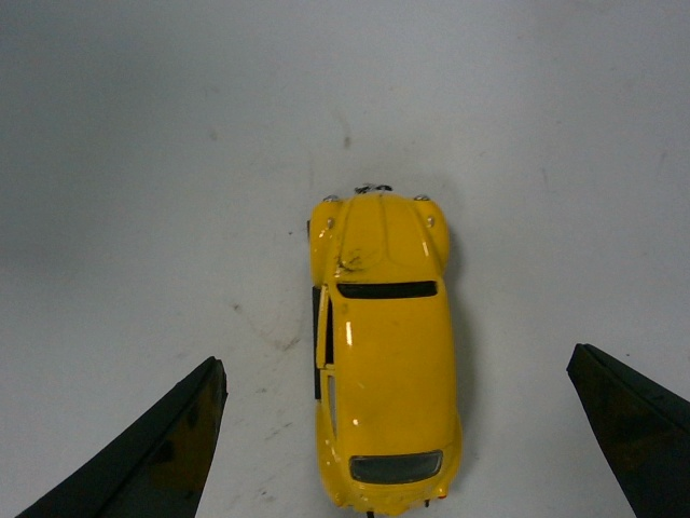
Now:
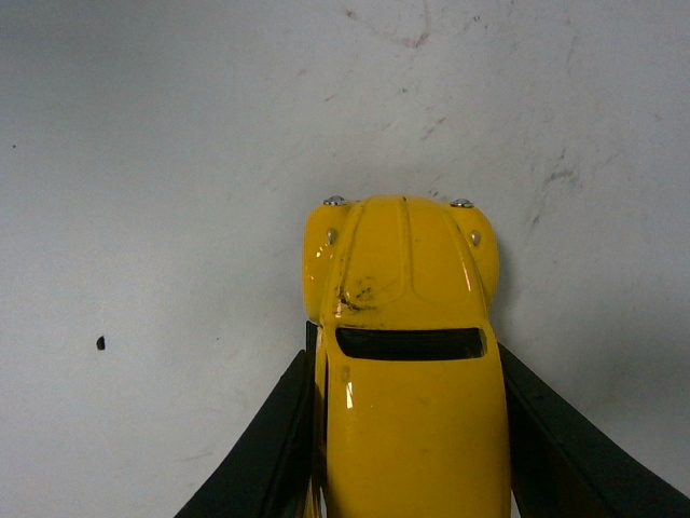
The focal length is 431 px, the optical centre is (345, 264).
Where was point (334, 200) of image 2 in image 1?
moved
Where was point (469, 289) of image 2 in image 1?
moved
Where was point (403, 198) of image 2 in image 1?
moved
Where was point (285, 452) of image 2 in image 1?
on the gripper
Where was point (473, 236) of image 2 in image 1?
moved
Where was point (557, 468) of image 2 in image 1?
on the gripper
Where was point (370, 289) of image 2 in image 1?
moved
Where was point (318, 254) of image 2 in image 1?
moved
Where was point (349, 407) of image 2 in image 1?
moved
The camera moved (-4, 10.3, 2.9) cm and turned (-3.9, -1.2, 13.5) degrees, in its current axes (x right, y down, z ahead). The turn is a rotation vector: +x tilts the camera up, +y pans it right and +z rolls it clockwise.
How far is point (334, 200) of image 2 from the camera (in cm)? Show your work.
Same point in image 1: it moved, so can't triangulate
Depth by eye ~ 10.7 cm
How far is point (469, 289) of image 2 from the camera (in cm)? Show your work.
Same point in image 1: it moved, so can't triangulate
Depth by eye ~ 9.3 cm
